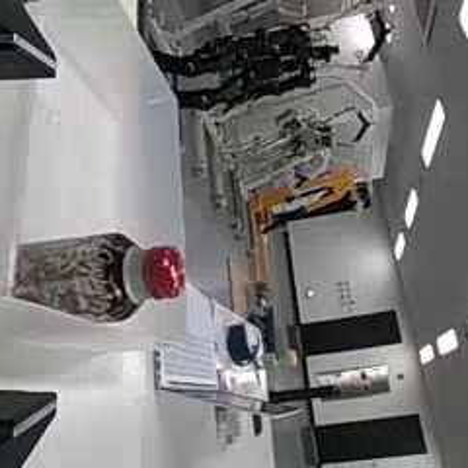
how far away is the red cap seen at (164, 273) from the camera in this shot 29 cm or so.
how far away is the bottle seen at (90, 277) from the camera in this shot 28 cm or so.
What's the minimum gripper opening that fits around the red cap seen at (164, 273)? Maybe 3 cm.
